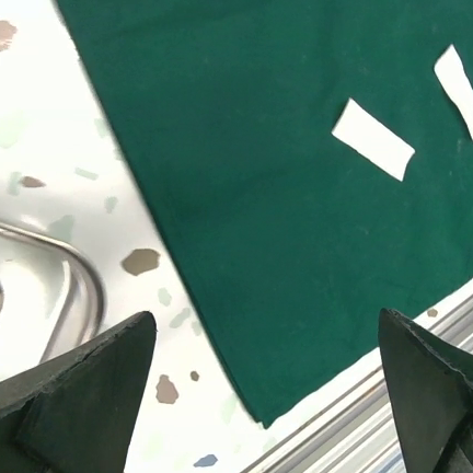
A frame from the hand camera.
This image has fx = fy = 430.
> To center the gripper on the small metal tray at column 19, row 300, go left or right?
Left
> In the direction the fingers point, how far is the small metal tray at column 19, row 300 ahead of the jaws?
3.2 centimetres
